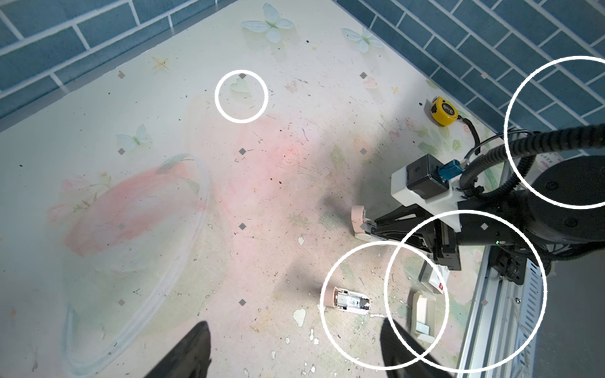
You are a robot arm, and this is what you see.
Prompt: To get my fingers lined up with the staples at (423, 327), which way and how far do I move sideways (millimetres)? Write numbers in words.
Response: Two hundred five millimetres to the right.

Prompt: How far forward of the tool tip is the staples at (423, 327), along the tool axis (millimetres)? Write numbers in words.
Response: One hundred fifty-three millimetres.

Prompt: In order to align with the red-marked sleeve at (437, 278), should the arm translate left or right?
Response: Right.

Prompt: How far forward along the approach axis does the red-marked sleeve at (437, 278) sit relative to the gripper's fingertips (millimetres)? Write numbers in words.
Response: Two hundred millimetres.

